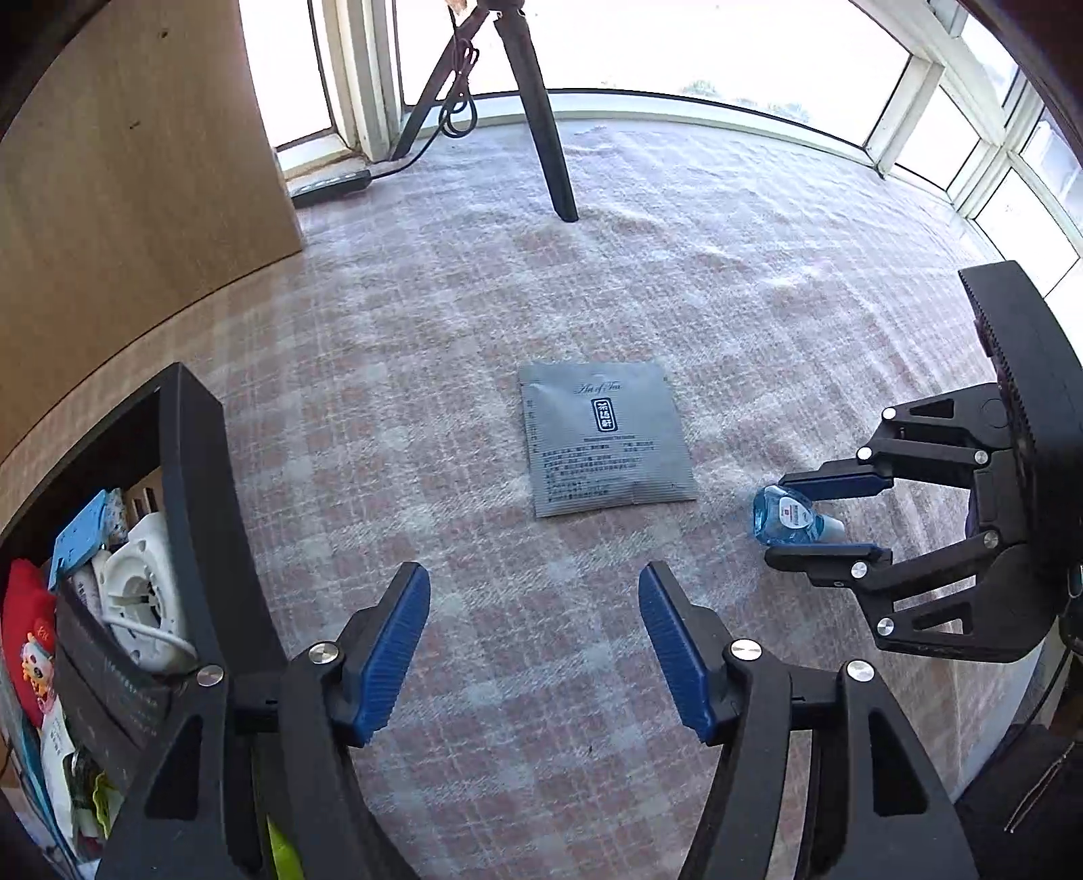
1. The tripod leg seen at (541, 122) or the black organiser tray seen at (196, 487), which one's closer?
the black organiser tray
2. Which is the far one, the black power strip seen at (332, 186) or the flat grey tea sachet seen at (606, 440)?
the black power strip
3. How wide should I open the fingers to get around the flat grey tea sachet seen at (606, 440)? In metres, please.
0.074 metres
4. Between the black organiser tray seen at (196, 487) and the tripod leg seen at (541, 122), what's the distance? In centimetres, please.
27.6 centimetres
